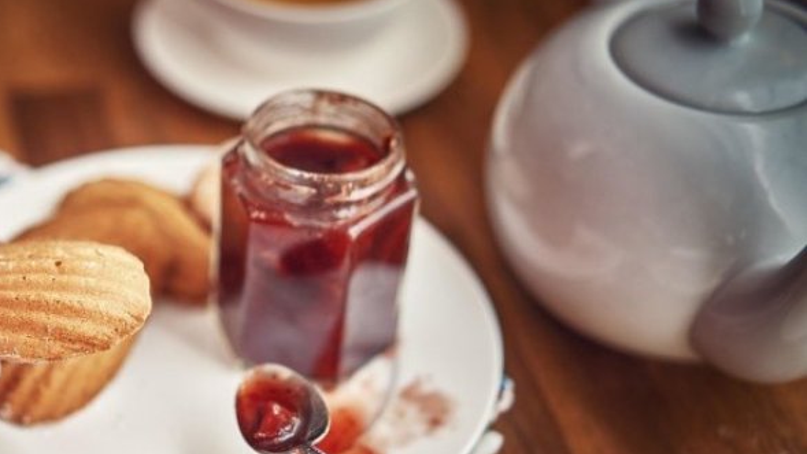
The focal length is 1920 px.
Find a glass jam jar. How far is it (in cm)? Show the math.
Location: (314, 233)
Edge pixels: (303, 373), (322, 91)
Apparent size = √((322 - 303)² + (373 - 91)²) = 283 px
Physical size ≈ 9.0 cm
Depth = focal length × physical size / apparent size = 1920 × 9.0 / 283 = 61.1 cm
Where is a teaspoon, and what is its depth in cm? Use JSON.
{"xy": [282, 413], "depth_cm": 58.3}
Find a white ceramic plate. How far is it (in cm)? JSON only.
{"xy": [184, 377], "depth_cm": 62.7}
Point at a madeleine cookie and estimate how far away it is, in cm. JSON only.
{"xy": [36, 301], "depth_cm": 57.4}
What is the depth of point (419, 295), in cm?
65.1
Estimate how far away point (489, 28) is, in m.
0.793
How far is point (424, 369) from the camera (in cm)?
62.3
